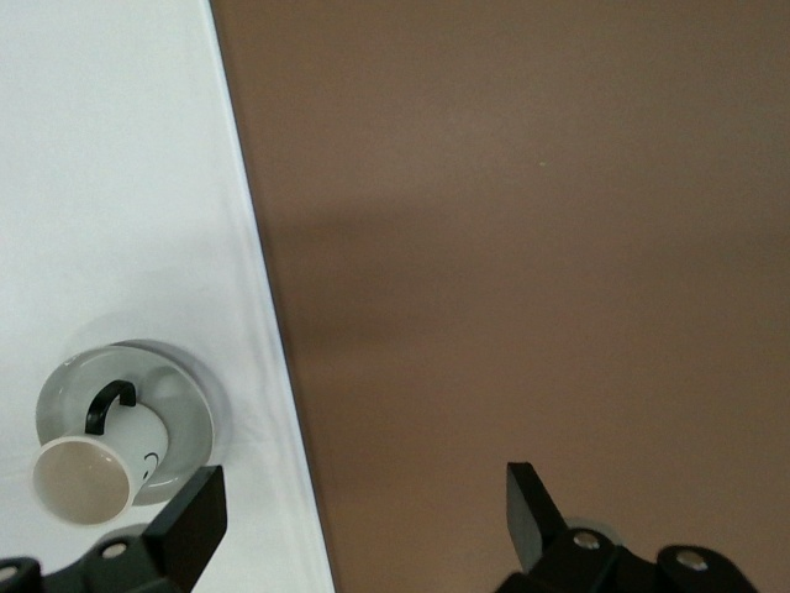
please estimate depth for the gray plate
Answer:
50.6 centimeters.
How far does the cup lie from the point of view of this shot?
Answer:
44.1 centimeters.
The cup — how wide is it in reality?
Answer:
8.1 centimeters.
